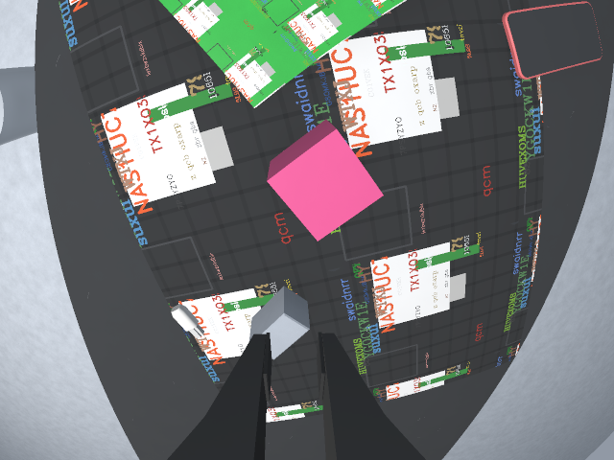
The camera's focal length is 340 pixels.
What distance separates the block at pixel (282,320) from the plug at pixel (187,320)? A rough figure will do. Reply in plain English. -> About 12 centimeters.
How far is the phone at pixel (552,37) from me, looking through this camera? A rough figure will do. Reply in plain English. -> 24 centimeters from the camera.
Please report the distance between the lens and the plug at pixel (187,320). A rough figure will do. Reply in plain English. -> Roughly 35 centimeters from the viewpoint.
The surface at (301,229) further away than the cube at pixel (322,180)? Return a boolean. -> True
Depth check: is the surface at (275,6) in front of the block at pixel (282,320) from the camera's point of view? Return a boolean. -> True
